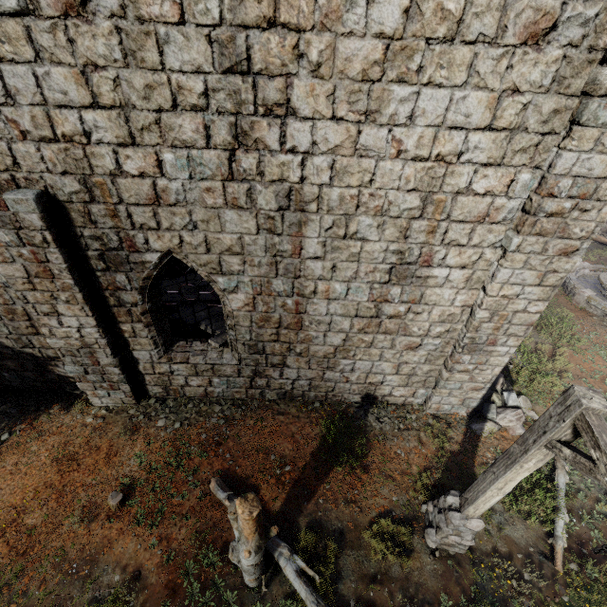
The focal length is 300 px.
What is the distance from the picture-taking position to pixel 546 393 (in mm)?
9141

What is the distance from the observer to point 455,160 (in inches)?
188

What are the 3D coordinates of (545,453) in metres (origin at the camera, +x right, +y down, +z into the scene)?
(3.20, 1.99, 4.01)

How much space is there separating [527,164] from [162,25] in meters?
5.53

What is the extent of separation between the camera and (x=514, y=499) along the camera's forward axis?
6621 mm

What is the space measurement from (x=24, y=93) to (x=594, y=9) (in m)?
7.44

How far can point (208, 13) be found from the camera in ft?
12.2

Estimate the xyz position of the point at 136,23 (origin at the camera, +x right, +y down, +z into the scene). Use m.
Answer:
(-2.09, -3.50, 3.79)

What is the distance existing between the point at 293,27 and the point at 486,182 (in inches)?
143

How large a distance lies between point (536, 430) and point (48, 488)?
382 inches

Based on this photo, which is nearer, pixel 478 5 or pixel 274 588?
pixel 478 5

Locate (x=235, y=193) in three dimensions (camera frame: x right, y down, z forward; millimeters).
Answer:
(-1156, -1867, 5172)

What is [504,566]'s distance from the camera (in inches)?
237

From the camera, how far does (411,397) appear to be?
340 inches

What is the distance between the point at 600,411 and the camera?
11.0 ft

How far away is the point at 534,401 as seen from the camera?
886 cm

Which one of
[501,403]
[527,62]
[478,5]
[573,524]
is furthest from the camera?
[501,403]

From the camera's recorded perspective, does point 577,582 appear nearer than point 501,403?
Yes

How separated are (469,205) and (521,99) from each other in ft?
5.02

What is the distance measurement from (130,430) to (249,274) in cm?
557

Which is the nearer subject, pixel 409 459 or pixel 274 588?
pixel 274 588

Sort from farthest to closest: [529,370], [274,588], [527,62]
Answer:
[529,370]
[274,588]
[527,62]

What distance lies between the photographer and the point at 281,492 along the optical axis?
6941 millimetres
